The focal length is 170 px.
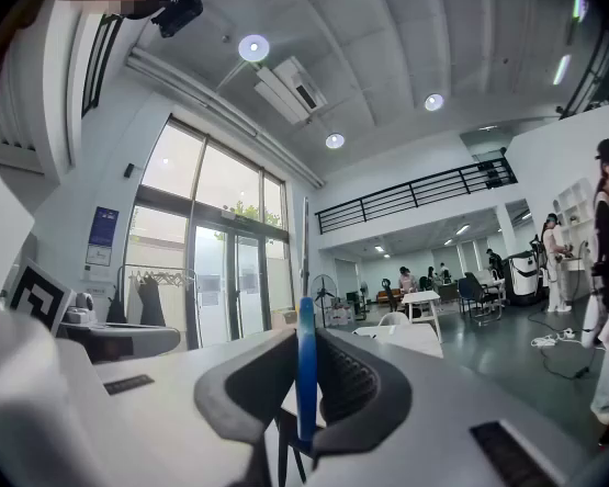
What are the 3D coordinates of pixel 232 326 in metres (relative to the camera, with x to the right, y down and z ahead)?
(-1.250, 1.409, 2.540)

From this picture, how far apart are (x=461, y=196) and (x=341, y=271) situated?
4.702 m

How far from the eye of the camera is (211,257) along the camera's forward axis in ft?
8.496

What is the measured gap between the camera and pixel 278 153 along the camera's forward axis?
3980mm

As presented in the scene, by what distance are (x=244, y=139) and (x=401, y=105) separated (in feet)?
14.501

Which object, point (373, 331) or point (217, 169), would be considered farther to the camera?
point (217, 169)

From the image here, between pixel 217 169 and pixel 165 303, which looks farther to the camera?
pixel 217 169

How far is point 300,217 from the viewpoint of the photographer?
4.627 m

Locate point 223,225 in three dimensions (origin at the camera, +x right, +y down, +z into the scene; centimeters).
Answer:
(-149.1, -33.8, 288.8)

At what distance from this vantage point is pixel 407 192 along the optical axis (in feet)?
12.622

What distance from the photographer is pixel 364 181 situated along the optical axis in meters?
4.613

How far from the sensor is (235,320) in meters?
2.625

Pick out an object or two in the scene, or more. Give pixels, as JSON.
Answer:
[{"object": "blue handle", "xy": [306, 369]}]

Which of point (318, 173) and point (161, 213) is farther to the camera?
point (318, 173)

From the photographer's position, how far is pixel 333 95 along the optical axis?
3.477 meters

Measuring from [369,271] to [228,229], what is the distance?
597.2 cm

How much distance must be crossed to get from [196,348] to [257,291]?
1513mm

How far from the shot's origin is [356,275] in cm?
710.4
